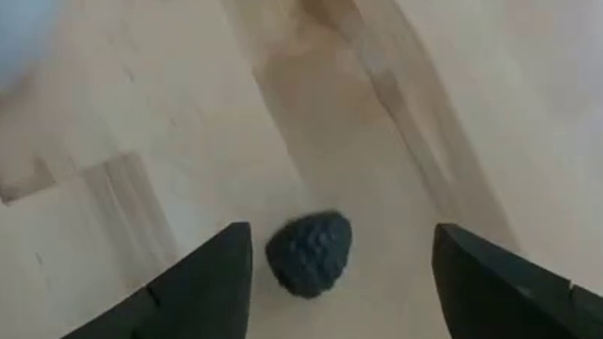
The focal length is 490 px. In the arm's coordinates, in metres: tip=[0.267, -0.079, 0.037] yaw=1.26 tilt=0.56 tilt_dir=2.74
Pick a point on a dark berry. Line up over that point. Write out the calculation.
Dark berry: pixel (310, 253)
Where the gripper would land: (337, 249)
Offset right in the image ≈ -0.008 m
Offset up in the image ≈ -0.001 m
Image right, in the arm's axes = (cos(yaw), sin(yaw)) = (cos(1.26), sin(1.26)) = (0.306, 0.952)
Image up, in the arm's axes = (-sin(yaw), cos(yaw)) = (-0.952, 0.306)
Move = offset right × image right + offset up × image up = -0.008 × (0.306, 0.952) + (-0.001) × (-0.952, 0.306) = (-0.001, -0.008) m
New position = tip + move = (0.267, -0.079) + (-0.001, -0.008) = (0.266, -0.087) m
Distance to move = √((-0.001)² + (-0.008)²) = 0.008 m
Lined up to begin with (within 0.02 m)? 0.008 < 0.02, so yes
